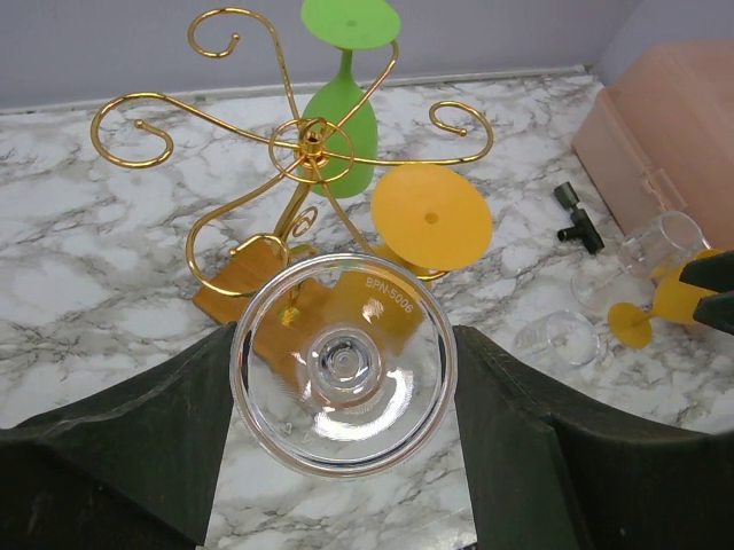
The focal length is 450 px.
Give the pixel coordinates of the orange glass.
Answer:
(430, 219)

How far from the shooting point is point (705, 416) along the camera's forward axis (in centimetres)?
64.7

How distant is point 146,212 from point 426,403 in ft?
1.919

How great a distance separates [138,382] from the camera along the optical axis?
96 millimetres

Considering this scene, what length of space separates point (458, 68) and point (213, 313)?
0.652m

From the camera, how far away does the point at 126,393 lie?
0.292 ft

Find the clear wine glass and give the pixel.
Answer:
(342, 371)

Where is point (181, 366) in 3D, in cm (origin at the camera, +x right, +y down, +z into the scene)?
(-4.4, 2.0, 10.5)

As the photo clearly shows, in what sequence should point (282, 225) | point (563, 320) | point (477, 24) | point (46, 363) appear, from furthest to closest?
point (477, 24) → point (46, 363) → point (563, 320) → point (282, 225)

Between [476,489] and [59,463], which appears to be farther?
[476,489]

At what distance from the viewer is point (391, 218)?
260 mm

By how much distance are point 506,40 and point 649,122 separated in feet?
1.029

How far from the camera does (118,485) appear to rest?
7.4 centimetres

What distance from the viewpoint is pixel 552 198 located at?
2.522 feet

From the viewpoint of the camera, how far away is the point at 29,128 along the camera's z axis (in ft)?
2.054

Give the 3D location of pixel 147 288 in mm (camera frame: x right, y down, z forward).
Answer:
(-281, 10, 563)

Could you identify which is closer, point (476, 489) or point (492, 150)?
point (476, 489)

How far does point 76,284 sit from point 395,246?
0.479 m

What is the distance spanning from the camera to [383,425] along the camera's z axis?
137 millimetres

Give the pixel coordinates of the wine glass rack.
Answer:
(311,142)
